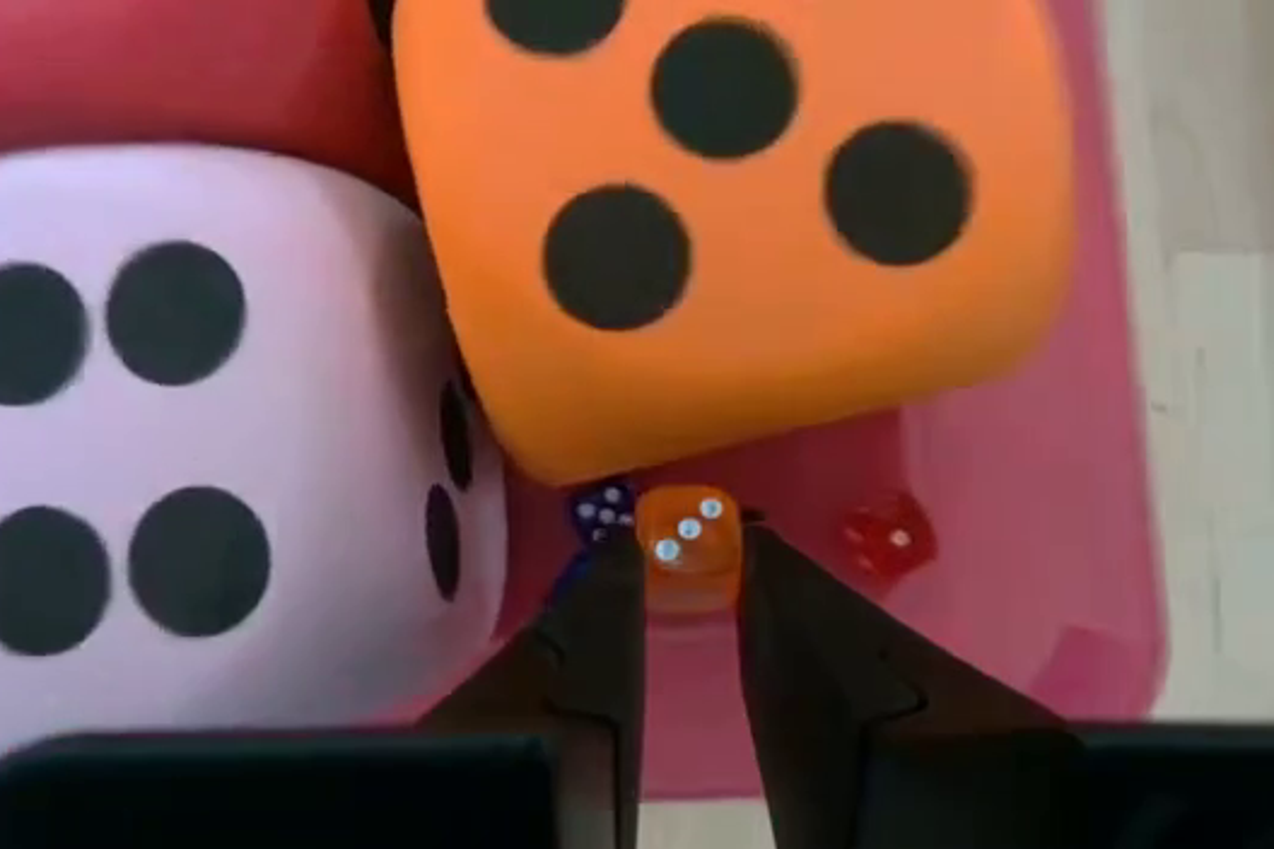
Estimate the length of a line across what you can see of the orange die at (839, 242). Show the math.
Physical size ≈ 7.4 cm
Endpoints: (435, 242), (1070, 242)
Size in the image = 1070 − 435 = 635 px
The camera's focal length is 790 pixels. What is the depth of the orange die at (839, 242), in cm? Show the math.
Depth = focal length × physical size / size in the image = 790 × 7.4 / 635 = 9.2 cm
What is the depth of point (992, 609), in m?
0.161
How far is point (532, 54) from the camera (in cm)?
8.8
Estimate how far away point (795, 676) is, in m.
0.076
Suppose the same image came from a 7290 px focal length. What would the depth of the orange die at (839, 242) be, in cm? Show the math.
Depth = focal length × physical size / size in the image = 7290 × 7.4 / 635 = 85.0 cm
